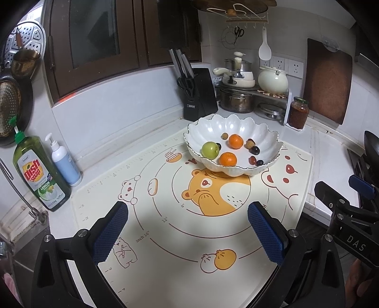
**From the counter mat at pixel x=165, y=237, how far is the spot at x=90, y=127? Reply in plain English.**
The straight-line distance between the counter mat at pixel x=165, y=237 and the spot at x=90, y=127 is 41.3 centimeters.

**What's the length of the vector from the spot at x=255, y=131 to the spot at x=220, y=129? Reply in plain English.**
The distance from the spot at x=255, y=131 to the spot at x=220, y=129 is 12.8 centimeters.

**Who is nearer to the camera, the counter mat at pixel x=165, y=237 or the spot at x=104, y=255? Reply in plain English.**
Out of the counter mat at pixel x=165, y=237 and the spot at x=104, y=255, closest to the camera is the spot at x=104, y=255.

